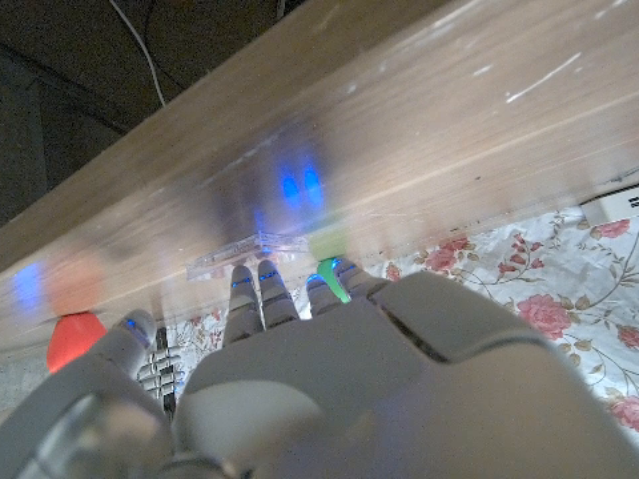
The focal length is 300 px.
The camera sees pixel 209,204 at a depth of 121 mm.
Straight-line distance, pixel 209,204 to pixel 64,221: 60 mm.
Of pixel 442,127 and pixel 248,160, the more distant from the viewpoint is pixel 442,127.
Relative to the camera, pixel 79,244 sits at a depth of 119 mm.
